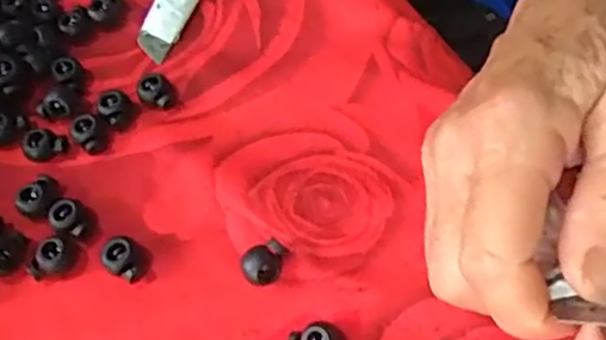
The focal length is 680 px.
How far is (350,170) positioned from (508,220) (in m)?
0.110

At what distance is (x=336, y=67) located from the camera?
31.6 centimetres

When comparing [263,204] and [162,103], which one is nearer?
[263,204]

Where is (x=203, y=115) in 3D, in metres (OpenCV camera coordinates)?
(-0.046, -0.026, 0.312)

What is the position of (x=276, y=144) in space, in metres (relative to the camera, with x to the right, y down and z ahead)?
(-0.012, -0.011, 0.300)

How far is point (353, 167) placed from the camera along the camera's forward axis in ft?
0.949

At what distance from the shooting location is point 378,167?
0.941 ft

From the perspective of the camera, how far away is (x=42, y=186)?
29.0 cm

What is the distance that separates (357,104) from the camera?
0.303 metres

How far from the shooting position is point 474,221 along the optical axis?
7.54 inches

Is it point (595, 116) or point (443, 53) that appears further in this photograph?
point (443, 53)

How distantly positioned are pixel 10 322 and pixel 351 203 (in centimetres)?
14.3

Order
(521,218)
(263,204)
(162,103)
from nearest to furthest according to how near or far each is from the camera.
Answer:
1. (521,218)
2. (263,204)
3. (162,103)

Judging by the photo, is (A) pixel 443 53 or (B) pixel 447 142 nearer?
(B) pixel 447 142

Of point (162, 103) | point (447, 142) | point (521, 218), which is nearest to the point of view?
point (521, 218)

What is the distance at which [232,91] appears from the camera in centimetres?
31.6

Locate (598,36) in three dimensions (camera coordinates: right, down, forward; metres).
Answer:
(0.089, -0.040, 0.202)

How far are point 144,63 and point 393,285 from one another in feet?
0.528

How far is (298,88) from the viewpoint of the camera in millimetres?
315

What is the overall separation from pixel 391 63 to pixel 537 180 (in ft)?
0.449

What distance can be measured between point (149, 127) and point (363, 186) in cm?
10.3

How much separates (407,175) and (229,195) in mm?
75

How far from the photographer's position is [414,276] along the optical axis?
0.878ft
